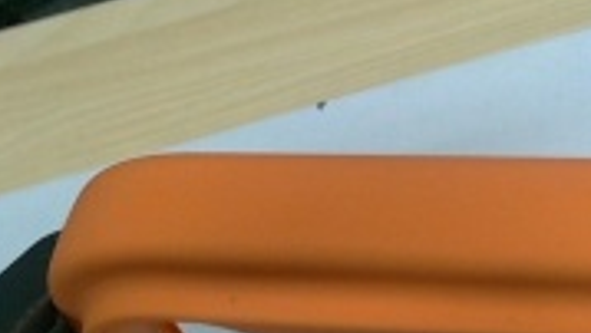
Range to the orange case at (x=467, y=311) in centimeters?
Depth: 5.5 centimeters.
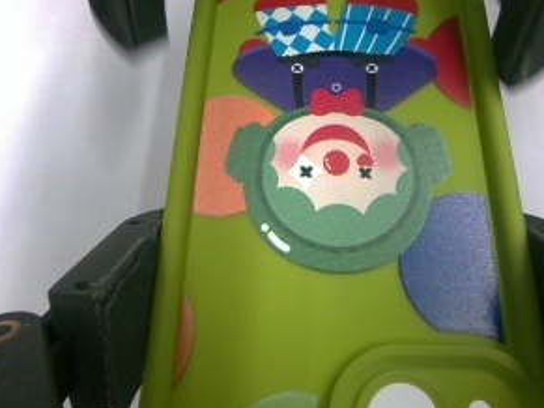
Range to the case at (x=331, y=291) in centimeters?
Depth: 6.5 centimeters.
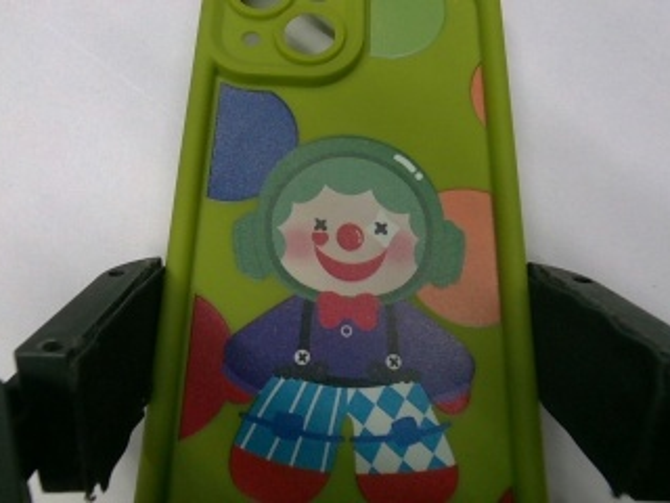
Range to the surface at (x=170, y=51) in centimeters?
Depth: 11.2 centimeters.
